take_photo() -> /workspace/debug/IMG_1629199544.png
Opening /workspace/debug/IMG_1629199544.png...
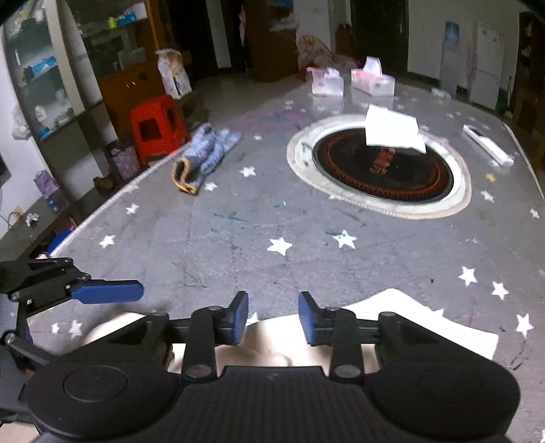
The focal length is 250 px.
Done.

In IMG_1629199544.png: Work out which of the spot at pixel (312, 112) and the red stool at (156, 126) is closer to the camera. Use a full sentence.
Out of the spot at pixel (312, 112) and the red stool at (156, 126), closest to the camera is the spot at pixel (312, 112).
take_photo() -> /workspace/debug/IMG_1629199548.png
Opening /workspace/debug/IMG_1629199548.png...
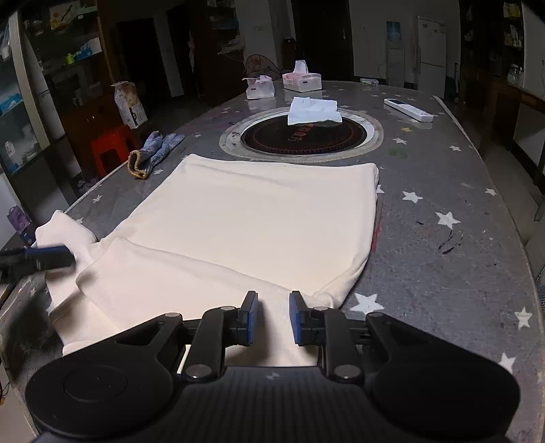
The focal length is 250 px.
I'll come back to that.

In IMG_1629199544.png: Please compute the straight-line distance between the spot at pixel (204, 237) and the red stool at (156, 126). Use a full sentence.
The Euclidean distance from the spot at pixel (204, 237) to the red stool at (156, 126) measures 1775 mm.
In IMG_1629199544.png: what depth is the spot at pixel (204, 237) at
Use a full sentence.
In camera coordinates, the spot at pixel (204, 237) has a depth of 279 mm.
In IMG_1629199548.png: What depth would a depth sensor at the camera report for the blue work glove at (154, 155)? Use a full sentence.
The image puts the blue work glove at (154, 155) at a depth of 413 mm.
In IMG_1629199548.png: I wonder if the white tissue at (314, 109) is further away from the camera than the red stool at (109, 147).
no
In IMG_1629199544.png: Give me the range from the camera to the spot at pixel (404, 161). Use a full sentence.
The spot at pixel (404, 161) lies at roughly 354 mm from the camera.
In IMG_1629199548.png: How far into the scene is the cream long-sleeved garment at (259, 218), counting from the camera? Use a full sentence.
Relative to the camera, the cream long-sleeved garment at (259, 218) sits at a depth of 254 mm.
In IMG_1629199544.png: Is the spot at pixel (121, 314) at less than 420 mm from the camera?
yes
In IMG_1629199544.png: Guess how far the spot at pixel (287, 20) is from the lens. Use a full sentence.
Measured from the camera, the spot at pixel (287, 20) is 2824 mm away.
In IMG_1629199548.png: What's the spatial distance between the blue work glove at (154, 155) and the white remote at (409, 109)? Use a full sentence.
In the real scene, the blue work glove at (154, 155) and the white remote at (409, 109) are separated by 555 mm, point to point.
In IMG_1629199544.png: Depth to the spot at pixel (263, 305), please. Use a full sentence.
The spot at pixel (263, 305) is at a depth of 214 mm.
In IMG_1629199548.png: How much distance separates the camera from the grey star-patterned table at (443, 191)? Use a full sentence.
The camera's distance to the grey star-patterned table at (443, 191) comes out to 264 mm.
